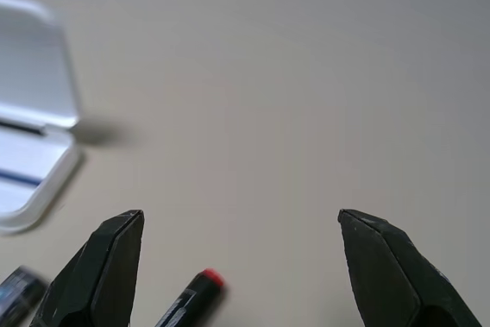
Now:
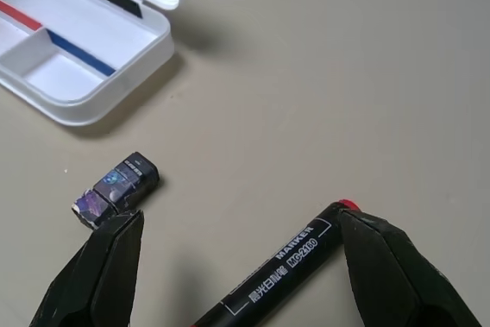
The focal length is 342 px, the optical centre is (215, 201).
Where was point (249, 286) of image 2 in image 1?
out of view
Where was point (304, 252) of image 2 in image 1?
[175, 321]
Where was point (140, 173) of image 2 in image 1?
[25, 284]
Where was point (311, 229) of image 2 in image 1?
[181, 299]
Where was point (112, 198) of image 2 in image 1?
out of view
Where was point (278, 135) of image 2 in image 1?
[150, 226]
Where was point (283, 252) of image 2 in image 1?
[158, 325]
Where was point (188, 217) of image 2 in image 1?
hidden
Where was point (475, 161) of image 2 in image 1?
[307, 216]
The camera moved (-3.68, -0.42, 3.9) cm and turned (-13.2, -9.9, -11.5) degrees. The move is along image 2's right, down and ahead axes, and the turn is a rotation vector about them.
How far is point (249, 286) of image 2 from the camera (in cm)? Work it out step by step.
In image 1: out of view, so can't triangulate
Estimated depth ≈ 14.5 cm
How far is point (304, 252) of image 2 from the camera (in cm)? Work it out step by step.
In image 1: (175, 321)
Lens distortion: small
Without the rotation = (175, 321) rotated by (13.2, 9.9, 11.5) degrees = (221, 233)
Disparity in x = 221 - 304 = -83 px
Pixels from centre = 221 - 215 = 6 px
Depth = (focal length × move right - pixels from centre × move ahead) / disparity = (342 × (-3.68) - 6 × 3.9) / (-83) = (-1258.56 - 23.4) / (-83) = -1281.96 / (-83) = 15.4 cm
